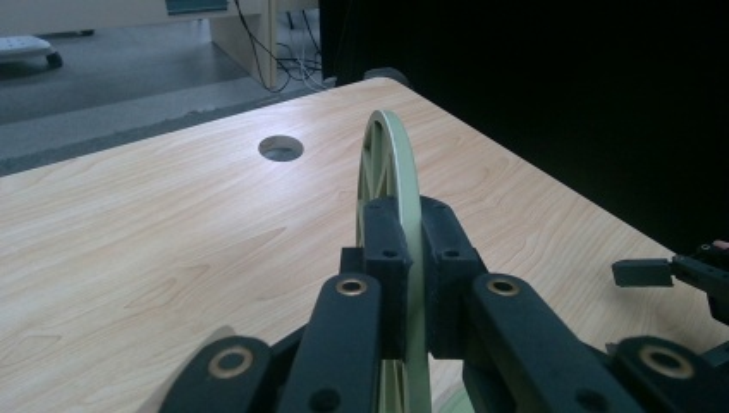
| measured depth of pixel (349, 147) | 17.2 inches |
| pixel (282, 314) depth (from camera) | 10.8 inches |
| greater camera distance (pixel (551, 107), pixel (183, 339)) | Pixel (551, 107) |
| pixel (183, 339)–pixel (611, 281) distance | 14.6 inches |
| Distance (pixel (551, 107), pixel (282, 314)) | 33.6 inches |
